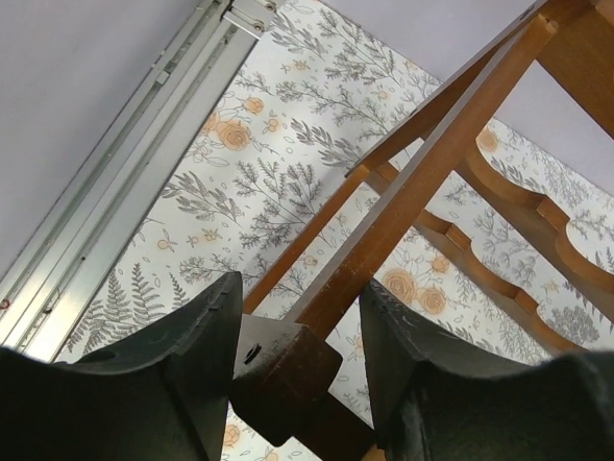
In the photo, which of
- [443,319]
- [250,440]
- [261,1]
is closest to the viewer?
[250,440]

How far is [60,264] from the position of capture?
36.0 cm

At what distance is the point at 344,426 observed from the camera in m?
0.117

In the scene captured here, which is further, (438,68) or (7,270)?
(438,68)

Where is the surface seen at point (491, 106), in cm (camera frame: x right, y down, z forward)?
(7.8, -5.2, 17.1)

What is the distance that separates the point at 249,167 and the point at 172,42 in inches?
6.99

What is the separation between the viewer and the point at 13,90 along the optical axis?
0.249 m

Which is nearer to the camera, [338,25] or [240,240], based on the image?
[240,240]

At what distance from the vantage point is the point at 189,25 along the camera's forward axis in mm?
444

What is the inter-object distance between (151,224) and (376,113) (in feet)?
0.852

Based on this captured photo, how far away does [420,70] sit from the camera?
1.535ft

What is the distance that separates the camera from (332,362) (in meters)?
0.116

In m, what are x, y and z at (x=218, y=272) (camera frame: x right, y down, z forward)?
(-0.080, 0.038, 0.367)

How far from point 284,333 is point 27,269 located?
1.136ft

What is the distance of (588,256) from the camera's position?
0.486 meters

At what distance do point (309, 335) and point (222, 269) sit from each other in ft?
0.871

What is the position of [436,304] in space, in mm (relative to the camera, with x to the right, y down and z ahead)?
(134, 76, 420)

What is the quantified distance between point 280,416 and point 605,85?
0.668ft

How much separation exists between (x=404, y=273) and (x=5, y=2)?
0.368m

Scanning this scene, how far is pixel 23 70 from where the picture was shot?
24.9 cm

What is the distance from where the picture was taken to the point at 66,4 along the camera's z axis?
25.3 centimetres

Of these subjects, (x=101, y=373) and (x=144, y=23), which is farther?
(x=144, y=23)

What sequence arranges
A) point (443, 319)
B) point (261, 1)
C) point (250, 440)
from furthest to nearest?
point (261, 1) > point (443, 319) > point (250, 440)
